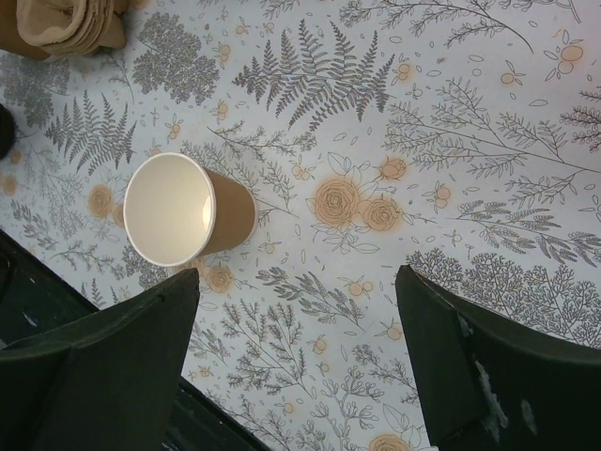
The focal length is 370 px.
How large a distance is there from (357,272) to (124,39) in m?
0.370

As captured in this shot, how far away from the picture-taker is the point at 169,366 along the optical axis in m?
0.117

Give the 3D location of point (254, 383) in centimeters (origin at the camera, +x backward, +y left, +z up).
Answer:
(-35.4, 4.4, -14.8)

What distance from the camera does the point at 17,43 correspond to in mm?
421

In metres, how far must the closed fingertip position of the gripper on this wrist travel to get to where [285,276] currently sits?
0.196

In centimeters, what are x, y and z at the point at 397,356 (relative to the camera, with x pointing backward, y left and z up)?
(-30.4, -8.0, -10.5)

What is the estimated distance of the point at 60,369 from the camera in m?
0.065

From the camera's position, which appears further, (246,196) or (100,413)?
(246,196)

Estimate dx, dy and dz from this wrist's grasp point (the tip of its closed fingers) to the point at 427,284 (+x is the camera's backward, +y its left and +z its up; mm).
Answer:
(27, -44, 1)

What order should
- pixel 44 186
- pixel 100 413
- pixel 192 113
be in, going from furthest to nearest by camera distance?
pixel 44 186 → pixel 192 113 → pixel 100 413

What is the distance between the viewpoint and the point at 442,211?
293 mm

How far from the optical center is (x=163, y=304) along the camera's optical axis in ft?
0.367

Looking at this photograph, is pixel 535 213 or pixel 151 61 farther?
pixel 151 61

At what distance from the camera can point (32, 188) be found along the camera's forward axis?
1.583 feet

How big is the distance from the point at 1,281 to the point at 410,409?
538 mm

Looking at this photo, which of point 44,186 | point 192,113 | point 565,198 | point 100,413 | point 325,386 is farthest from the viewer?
point 44,186

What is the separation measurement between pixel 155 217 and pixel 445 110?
0.255 m

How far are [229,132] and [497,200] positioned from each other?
250mm

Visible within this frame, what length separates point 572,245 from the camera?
0.853ft

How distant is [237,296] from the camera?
0.362 metres

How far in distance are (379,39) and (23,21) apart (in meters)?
0.374

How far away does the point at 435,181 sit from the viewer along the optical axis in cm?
29.5

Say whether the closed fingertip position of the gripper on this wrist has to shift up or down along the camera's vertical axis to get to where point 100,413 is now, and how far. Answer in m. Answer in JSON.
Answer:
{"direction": "down", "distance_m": 0.020}

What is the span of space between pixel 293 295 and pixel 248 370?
0.294ft

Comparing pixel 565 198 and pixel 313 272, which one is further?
pixel 313 272

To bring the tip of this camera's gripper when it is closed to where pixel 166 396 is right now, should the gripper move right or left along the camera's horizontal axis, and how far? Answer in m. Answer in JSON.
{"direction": "left", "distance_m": 0.041}

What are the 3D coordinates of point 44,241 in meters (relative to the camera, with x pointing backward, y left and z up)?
(-0.471, 0.331, -0.016)
